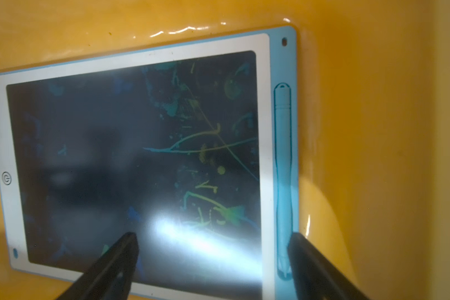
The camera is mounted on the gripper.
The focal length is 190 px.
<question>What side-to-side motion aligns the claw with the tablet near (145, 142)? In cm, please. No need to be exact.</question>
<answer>left 5</answer>
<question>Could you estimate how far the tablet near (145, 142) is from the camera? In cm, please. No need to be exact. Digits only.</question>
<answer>12</answer>
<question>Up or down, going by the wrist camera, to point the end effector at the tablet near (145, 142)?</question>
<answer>up</answer>
